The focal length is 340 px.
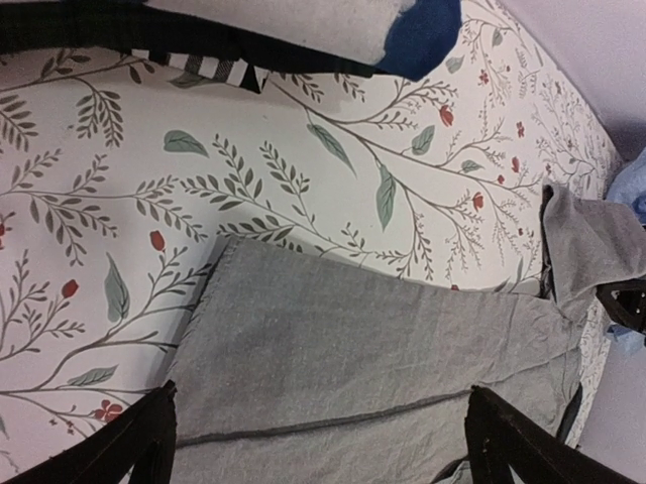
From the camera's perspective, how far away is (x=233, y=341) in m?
0.171

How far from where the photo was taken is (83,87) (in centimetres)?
12.6

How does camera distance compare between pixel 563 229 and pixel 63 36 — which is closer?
pixel 63 36

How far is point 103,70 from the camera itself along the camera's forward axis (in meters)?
0.130

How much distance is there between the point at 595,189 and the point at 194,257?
558mm

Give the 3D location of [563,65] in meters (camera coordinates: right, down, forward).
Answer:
(0.340, -0.241, 0.355)

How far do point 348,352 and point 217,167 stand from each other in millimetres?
134

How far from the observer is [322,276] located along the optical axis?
0.193 m

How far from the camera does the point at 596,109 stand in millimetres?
429

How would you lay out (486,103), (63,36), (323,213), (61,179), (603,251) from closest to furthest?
(63,36), (61,179), (323,213), (486,103), (603,251)

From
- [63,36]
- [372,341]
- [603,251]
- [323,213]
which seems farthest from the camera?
[603,251]

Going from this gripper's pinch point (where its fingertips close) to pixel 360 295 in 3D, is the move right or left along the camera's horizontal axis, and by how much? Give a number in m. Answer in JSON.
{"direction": "right", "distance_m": 0.025}

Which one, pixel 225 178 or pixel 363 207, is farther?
pixel 363 207

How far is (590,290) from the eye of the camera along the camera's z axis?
1.133 feet

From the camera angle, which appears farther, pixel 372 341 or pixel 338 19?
pixel 372 341

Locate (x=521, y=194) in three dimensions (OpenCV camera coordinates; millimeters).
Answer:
(195, -42, 293)

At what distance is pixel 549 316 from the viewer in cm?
34.4

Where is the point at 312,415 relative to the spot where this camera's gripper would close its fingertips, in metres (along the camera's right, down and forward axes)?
(-0.005, 0.062, 0.106)

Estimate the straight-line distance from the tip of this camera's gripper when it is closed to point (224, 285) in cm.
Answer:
8.5

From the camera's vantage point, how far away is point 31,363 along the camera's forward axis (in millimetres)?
121

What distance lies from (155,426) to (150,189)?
10.7cm

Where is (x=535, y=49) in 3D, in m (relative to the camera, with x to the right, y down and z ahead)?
(0.254, -0.221, 0.309)

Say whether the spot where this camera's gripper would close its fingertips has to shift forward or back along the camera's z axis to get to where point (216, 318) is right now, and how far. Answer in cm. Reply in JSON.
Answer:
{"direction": "forward", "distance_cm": 7.0}

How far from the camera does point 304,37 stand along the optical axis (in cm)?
10.4

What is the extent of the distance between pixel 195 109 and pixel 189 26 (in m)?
0.056

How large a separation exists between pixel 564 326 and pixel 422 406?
27.4 centimetres

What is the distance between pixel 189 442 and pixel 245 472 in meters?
0.044
